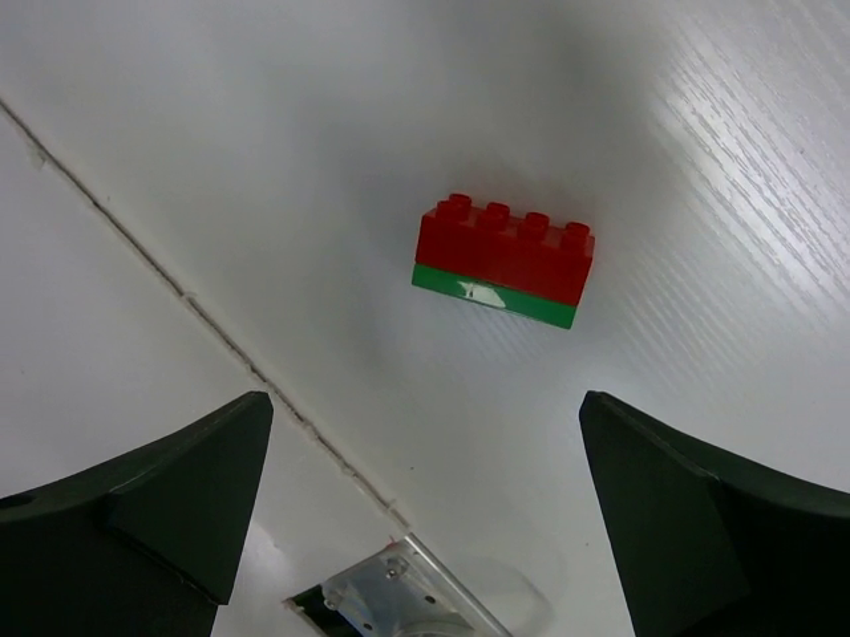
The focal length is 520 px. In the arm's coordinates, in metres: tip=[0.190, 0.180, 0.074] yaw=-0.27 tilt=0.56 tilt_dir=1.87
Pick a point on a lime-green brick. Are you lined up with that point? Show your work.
Lime-green brick: pixel (482, 292)
Where the gripper would land: (492, 298)
Error right in the picture ≈ 0.003 m
Error up in the picture ≈ 0.013 m
Picture right, in the arm's axes = (cos(yaw), sin(yaw)) = (cos(-0.27), sin(-0.27)) = (0.964, -0.267)
Picture up, in the arm's axes = (-sin(yaw), cos(yaw)) = (0.267, 0.964)
Move = error right · picture right + error up · picture up = 0.003 · (0.964, -0.267) + 0.013 · (0.267, 0.964) = (0.006, 0.012) m
Target = tip + move = (0.190, 0.180) + (0.006, 0.012) = (0.196, 0.192) m
Distance to move = √(0.006² + 0.012²) = 0.013 m
Lined up (within 0.02 m)? 0.013 < 0.02, so yes
